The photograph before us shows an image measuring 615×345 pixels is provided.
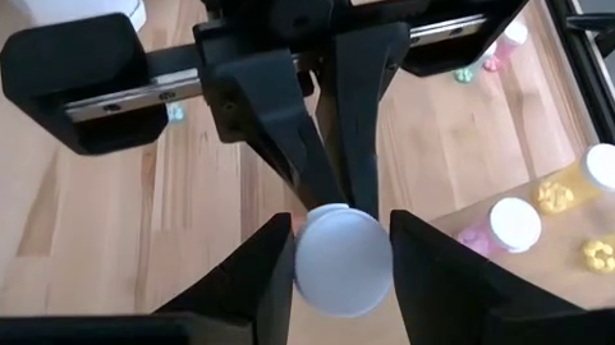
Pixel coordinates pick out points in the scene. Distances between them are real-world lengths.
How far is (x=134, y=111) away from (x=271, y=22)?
64 millimetres

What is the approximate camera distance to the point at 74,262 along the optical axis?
0.394 m

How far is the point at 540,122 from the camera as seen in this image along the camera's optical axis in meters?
0.477

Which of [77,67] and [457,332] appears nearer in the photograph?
[457,332]

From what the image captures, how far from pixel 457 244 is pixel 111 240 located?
39.2 cm

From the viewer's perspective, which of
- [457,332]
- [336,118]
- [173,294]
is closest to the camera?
[457,332]

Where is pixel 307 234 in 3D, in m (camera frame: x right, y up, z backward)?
(0.000, -0.015, -0.103)

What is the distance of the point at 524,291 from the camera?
2.53 inches

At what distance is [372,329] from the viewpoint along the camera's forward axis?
0.252 metres

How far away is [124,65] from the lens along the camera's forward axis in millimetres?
128

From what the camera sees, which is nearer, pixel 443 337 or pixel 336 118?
pixel 443 337

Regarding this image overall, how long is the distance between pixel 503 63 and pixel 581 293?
0.324m

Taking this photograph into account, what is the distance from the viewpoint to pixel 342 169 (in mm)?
147

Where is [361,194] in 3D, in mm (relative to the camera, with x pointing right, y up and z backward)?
(18, -7, -140)

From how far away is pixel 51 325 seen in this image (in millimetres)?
35

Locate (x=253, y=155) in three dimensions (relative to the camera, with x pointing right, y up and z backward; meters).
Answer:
(-0.058, 0.019, -0.447)

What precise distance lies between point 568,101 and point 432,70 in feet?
1.322

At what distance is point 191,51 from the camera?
5.67 inches

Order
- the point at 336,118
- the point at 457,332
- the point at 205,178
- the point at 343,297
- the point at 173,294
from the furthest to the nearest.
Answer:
the point at 205,178, the point at 173,294, the point at 336,118, the point at 343,297, the point at 457,332

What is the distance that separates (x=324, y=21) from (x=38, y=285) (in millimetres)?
383

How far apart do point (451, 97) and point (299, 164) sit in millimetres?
400

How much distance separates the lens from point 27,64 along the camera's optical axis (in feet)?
0.402
